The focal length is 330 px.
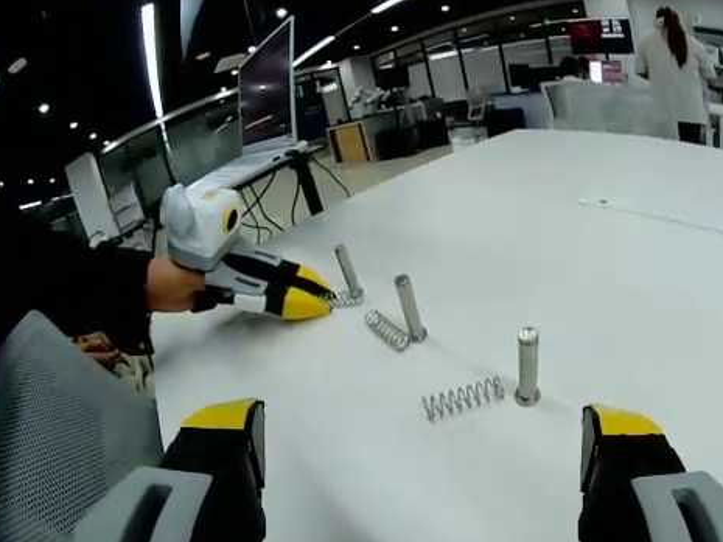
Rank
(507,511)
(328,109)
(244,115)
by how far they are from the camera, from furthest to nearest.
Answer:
(328,109), (244,115), (507,511)

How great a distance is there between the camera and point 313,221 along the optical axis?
643mm

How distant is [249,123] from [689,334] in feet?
2.777

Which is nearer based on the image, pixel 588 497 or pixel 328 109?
pixel 588 497

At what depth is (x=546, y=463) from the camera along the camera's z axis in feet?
0.453

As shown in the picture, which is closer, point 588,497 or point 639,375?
point 588,497

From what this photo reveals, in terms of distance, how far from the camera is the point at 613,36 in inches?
68.24

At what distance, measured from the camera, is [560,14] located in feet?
11.332

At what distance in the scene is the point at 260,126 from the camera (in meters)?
0.644

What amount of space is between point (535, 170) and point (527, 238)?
0.298 metres

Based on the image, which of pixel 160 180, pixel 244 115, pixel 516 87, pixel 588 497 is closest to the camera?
pixel 588 497

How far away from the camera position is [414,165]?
4.189 m

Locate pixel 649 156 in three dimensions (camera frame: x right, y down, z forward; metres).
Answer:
(0.620, -0.260, 0.486)

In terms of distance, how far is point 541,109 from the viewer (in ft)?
11.783

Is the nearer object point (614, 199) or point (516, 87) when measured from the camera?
point (614, 199)

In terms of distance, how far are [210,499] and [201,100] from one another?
6.462 metres

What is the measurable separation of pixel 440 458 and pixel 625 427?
108 millimetres

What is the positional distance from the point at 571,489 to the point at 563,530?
25mm

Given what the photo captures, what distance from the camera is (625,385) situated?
0.500ft

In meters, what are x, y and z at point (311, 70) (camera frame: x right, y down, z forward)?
(-1.105, -3.822, 5.486)

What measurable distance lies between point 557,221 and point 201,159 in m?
6.077

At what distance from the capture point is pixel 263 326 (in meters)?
0.358

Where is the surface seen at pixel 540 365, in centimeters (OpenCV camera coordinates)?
(12.2, 6.7, 19.8)
